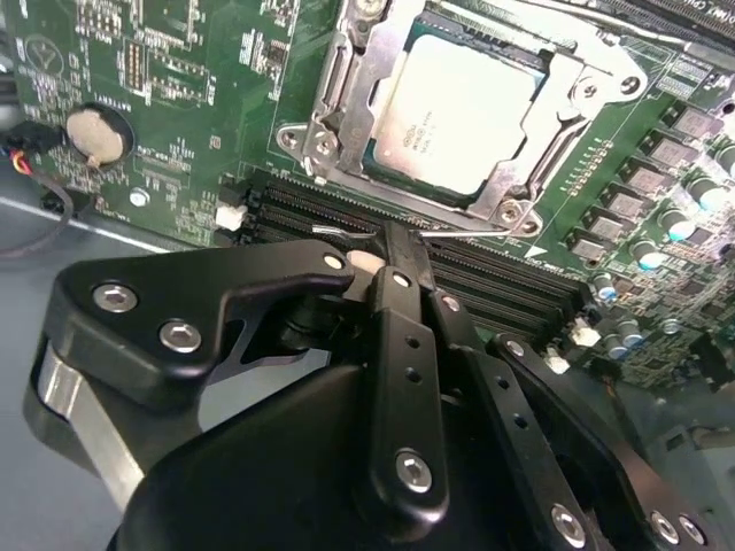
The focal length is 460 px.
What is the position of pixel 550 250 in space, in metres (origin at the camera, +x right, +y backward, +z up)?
(0.074, -0.181, 0.009)

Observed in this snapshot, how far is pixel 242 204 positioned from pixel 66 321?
0.107m

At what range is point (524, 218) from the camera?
0.169 metres

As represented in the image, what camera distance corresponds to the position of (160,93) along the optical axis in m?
0.156

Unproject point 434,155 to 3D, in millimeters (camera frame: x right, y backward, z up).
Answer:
(23, -151, 39)

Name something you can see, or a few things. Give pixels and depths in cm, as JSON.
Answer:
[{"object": "silver metal-framed socket", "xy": [333, 92], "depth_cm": 14.3}, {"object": "round silver coin battery", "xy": [94, 133], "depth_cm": 16.1}]

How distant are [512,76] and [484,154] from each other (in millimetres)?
25

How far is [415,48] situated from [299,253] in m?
0.072

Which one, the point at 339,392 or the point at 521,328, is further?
the point at 521,328

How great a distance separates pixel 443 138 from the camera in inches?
5.80

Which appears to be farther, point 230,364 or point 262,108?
point 262,108

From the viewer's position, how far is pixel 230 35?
0.464ft

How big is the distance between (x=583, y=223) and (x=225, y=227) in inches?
5.29

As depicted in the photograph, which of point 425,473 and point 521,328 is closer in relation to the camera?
point 425,473

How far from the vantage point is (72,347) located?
0.216 feet

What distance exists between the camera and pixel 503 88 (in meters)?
0.136

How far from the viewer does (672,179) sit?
15.5 cm

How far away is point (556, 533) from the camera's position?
0.209 ft
